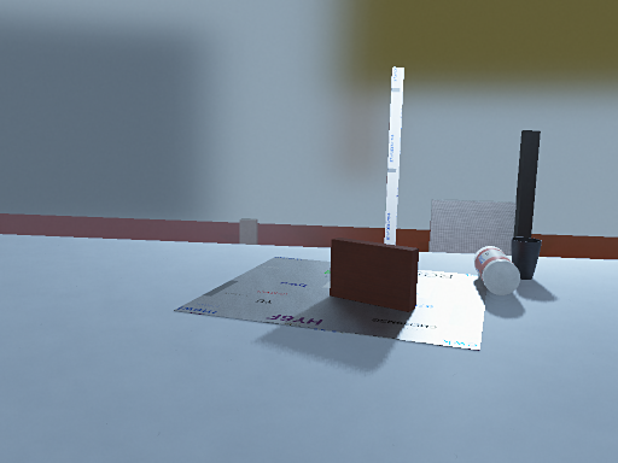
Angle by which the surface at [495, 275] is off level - 90°
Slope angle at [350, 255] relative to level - 90°
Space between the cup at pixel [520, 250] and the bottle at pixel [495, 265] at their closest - 16 mm
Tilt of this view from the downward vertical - 80°
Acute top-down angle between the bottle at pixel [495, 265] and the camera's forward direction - 8°
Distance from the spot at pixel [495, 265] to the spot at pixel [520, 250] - 140 mm
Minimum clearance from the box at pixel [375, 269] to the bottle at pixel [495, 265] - 158 mm
